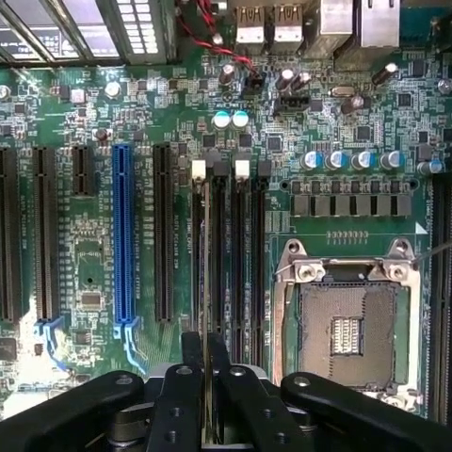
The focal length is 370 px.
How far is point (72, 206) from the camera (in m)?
0.20
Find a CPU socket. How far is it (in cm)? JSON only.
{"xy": [345, 324], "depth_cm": 19.3}
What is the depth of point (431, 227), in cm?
19.0
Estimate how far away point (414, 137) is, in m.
0.19
